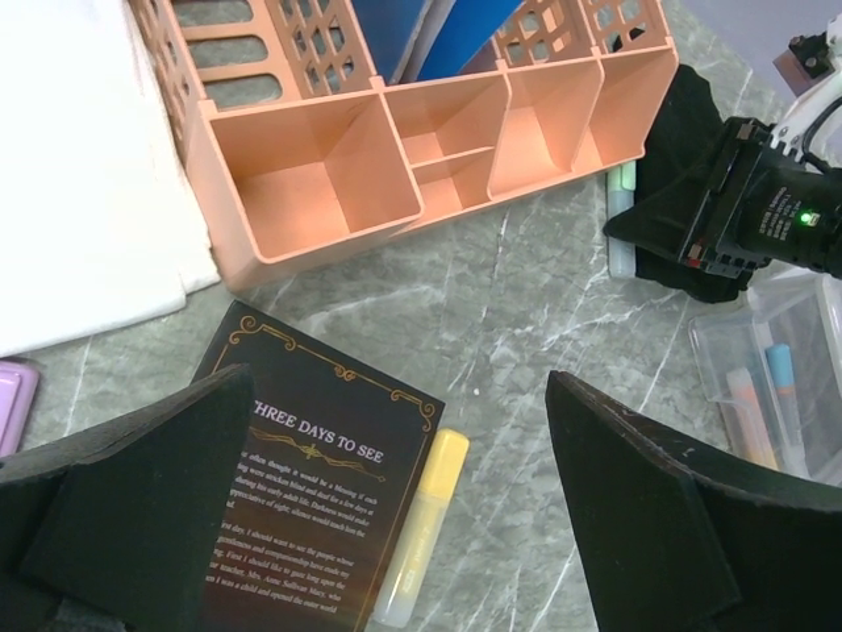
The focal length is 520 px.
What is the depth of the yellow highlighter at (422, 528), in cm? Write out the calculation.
Actual size ≈ 2.1 cm
Edges: (406, 523), (437, 534)
Size in the image = √((437 − 406)² + (534 − 523)²) = 33 px
Distance from the camera = focal length × actual size ÷ size in the image = 520 × 2.1 ÷ 33 = 33.1 cm
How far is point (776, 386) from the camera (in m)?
0.496
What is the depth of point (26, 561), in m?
0.065
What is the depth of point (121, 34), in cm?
25.3
